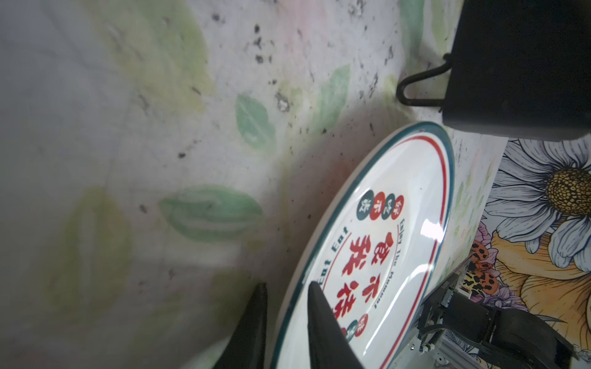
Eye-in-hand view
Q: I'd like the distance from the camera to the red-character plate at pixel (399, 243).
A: It's about 17.1 cm away.
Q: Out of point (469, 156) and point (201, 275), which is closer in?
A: Point (201, 275) is closer to the camera.
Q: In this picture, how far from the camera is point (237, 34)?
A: That's 6.4 cm.
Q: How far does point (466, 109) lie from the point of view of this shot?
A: It's 10.9 cm away.
